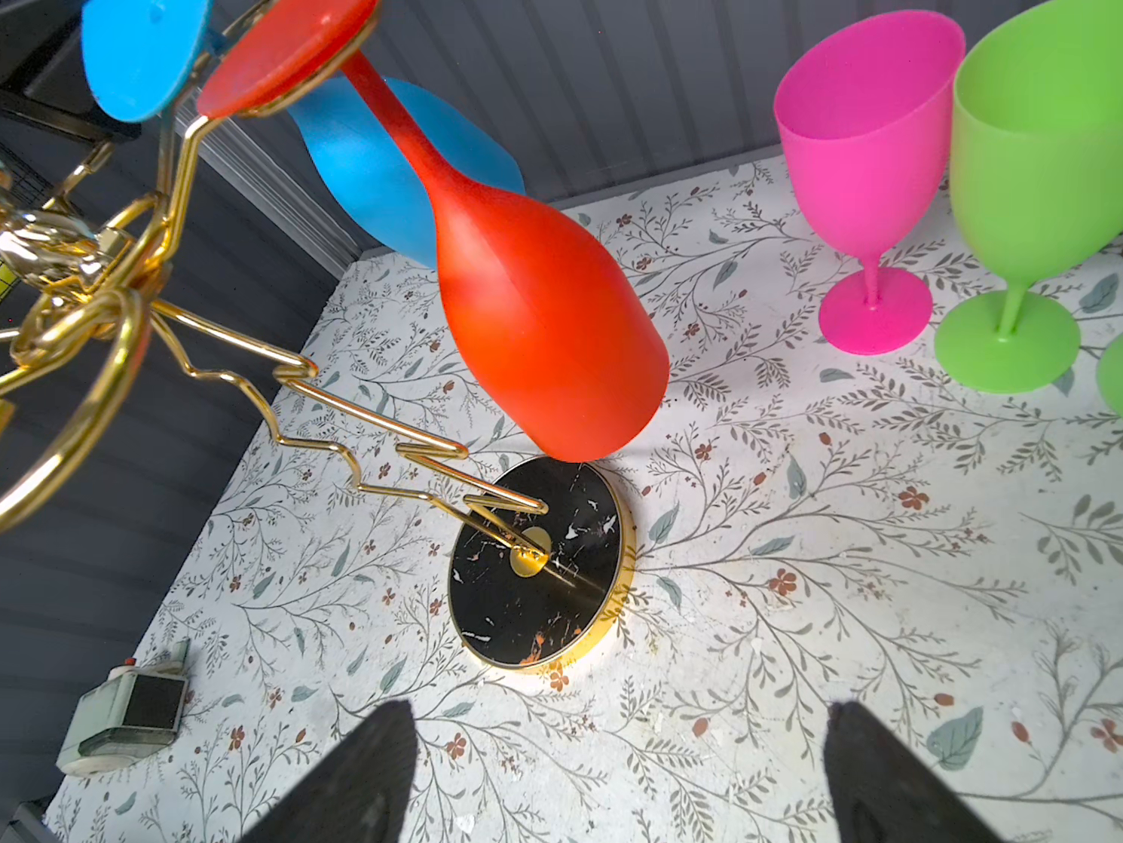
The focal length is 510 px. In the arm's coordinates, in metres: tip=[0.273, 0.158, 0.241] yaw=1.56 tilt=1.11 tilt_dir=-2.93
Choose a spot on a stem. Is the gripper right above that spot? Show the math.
Stem: at (1006, 328)
Where the gripper would land: (792, 775)
Gap right in the image ≈ 0.174 m
Gap up in the image ≈ 0.214 m
Image right, in the arm's axes = (cos(yaw), sin(yaw)) = (cos(1.56), sin(1.56)) = (0.011, 1.000)
Image up, in the arm's axes = (-sin(yaw), cos(yaw)) = (-1.000, 0.011)
Move = gap right * image right + gap up * image up = 0.174 * (0.011, 1.000) + 0.214 * (-1.000, 0.011) = (-0.212, 0.176) m
Target = tip + move = (0.273, 0.158) + (-0.212, 0.176) = (0.061, 0.334) m
Length of the move = sqrt((-0.212)^2 + 0.176^2) = 0.276 m
Lined up (within 0.02 m)? 0.276 >= 0.02, so no
